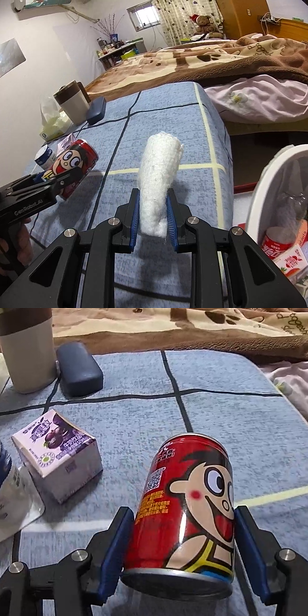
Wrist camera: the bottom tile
Q1. In this image, is the red drink can at pixel (187, 507) narrower than 8.5 cm? (yes/no)
A1. Yes

Q2. Does the red drink can at pixel (187, 507) or the blue checked cloth at pixel (223, 400) sit farther from the camera?
A2. blue checked cloth

